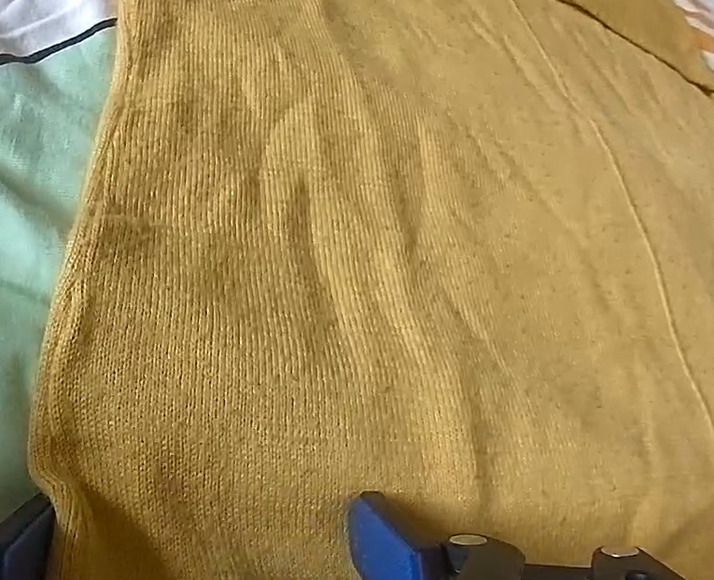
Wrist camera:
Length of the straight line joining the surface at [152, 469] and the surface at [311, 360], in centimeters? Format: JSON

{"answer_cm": 4.8}

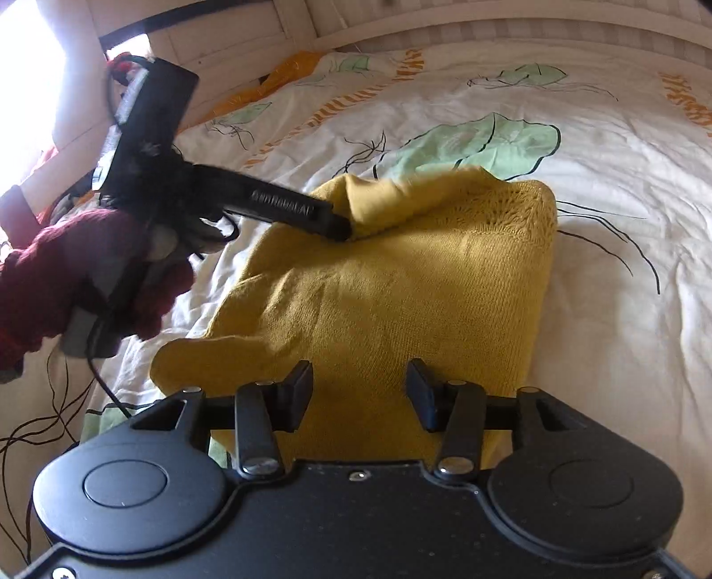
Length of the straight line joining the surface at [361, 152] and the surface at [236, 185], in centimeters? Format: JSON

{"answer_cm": 33.6}

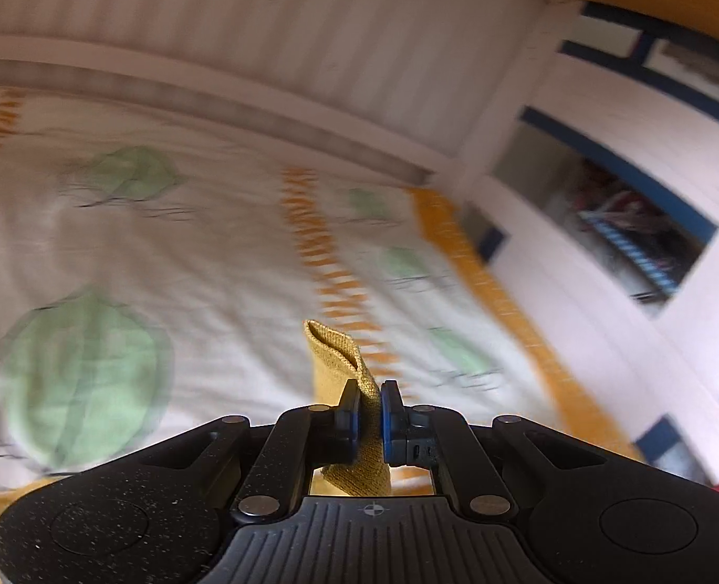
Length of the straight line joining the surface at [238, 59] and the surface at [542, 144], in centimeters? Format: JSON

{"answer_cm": 108.7}

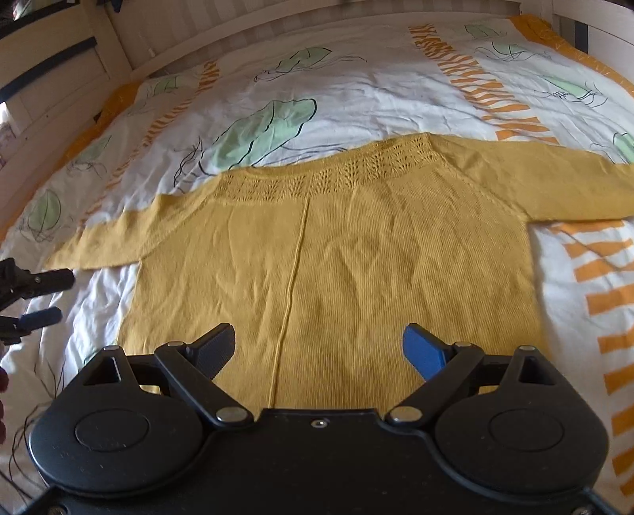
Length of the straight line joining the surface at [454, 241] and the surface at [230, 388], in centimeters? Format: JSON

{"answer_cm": 20.7}

